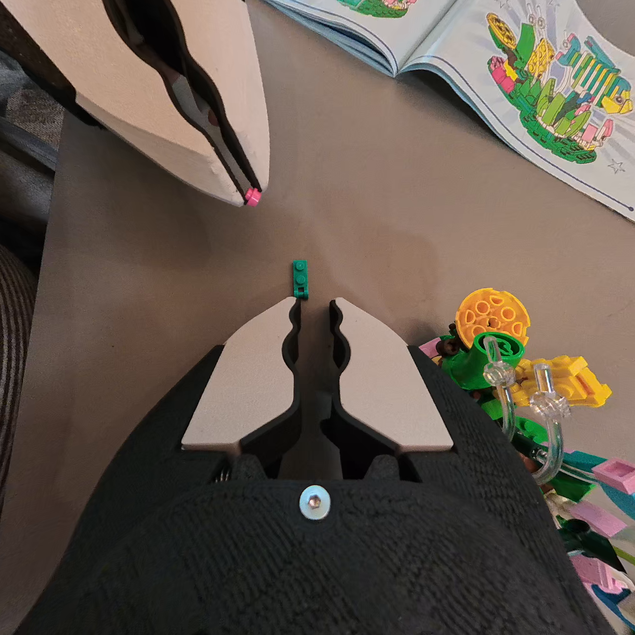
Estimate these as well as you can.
How far is the small dark green plate @ 300,279 to the surface at 35,506?
a. 61 centimetres b. 26 centimetres c. 40 centimetres d. 17 centimetres
Answer: d.
I want the one farther from the camera, the surface at 491,105 or the surface at 439,415.
a. the surface at 491,105 b. the surface at 439,415
Answer: a.
How much greater is the camera distance to the surface at 426,161 than to the surface at 35,506?
a. 8 centimetres b. 14 centimetres c. 4 centimetres d. 3 centimetres
Answer: c.
What's the depth of the small dark green plate @ 300,279 in this frame?
a. 23 centimetres b. 15 centimetres
Answer: b.
I'd like the distance from the camera to the surface at 424,59.
a. 44 centimetres b. 27 centimetres c. 73 centimetres d. 16 centimetres
Answer: d.
From where the camera sits, does the surface at 80,140 lie nearer than the surface at 620,48?
a. No b. Yes
Answer: b.
Checking: how far is the surface at 426,161 from the surface at 491,105?
a. 12 centimetres b. 26 centimetres c. 5 centimetres d. 2 centimetres
Answer: c.
